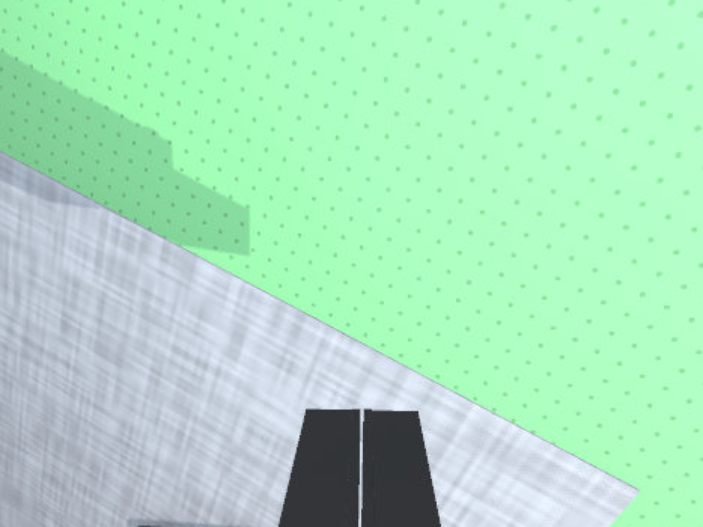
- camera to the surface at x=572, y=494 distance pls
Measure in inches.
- 8.6 inches
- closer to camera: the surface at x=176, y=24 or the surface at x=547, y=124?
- the surface at x=547, y=124
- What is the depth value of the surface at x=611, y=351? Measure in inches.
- 7.6 inches
